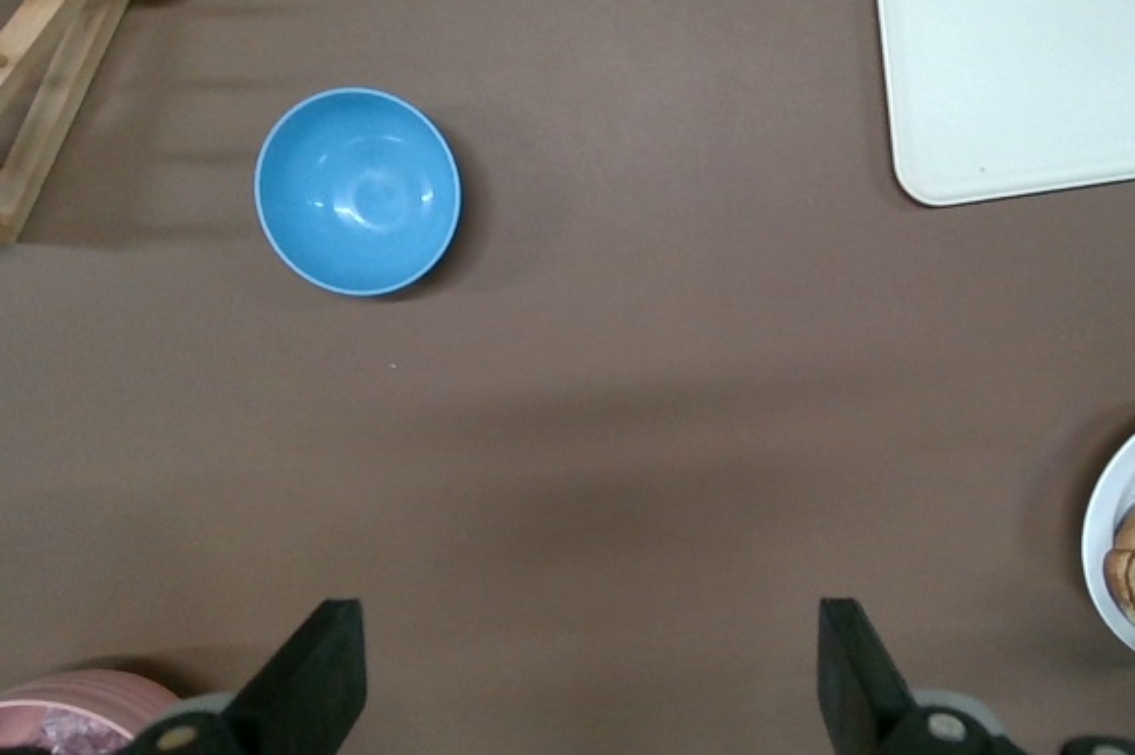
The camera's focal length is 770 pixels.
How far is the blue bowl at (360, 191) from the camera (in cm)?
51.6
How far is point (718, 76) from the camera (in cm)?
55.1
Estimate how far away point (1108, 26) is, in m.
0.55
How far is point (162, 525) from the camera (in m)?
0.58
